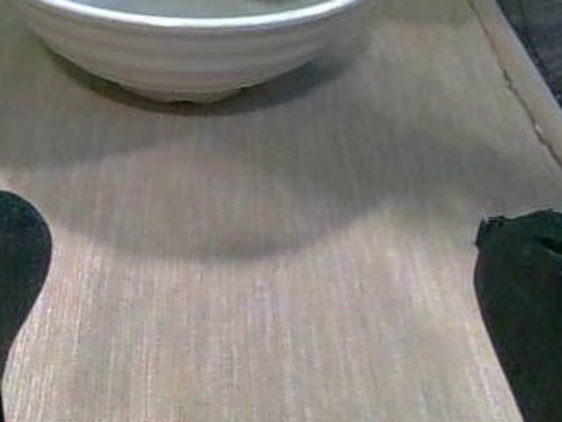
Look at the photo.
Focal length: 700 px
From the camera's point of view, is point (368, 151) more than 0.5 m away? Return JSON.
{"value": false}
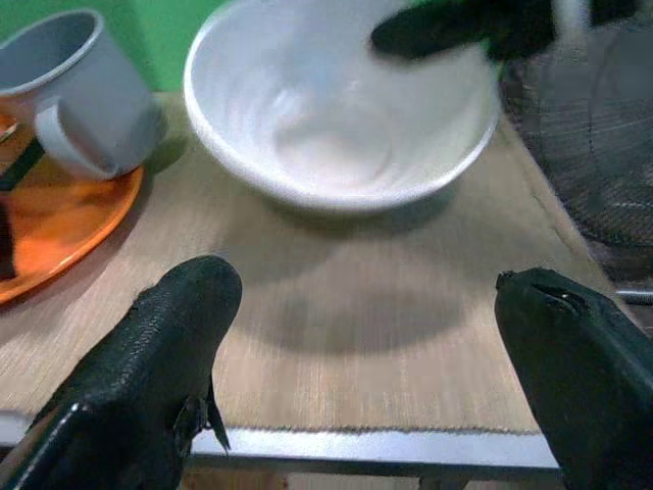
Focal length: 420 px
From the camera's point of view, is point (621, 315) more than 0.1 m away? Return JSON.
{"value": false}
